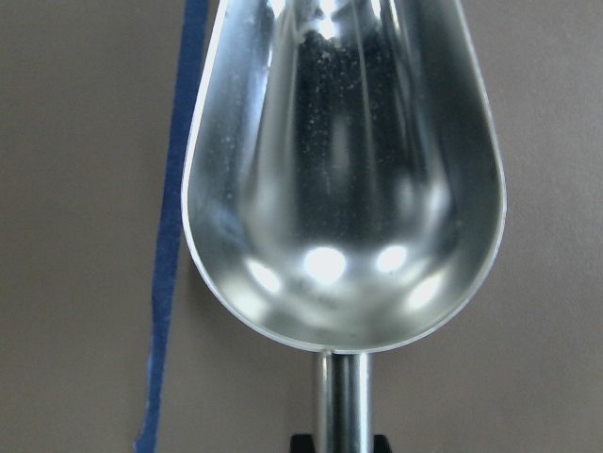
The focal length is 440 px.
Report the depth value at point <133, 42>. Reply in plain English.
Looks like 17.8 centimeters.
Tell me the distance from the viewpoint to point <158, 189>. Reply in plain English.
It's about 18.1 centimeters away.
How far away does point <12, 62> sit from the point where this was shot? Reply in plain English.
It's roughly 18.0 centimeters from the lens.
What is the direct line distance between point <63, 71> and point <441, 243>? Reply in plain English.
Straight line: 16.5 centimeters.
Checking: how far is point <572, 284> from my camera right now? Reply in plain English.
Roughly 18.1 centimeters from the viewpoint.
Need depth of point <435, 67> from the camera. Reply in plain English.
Its depth is about 16.4 centimeters.
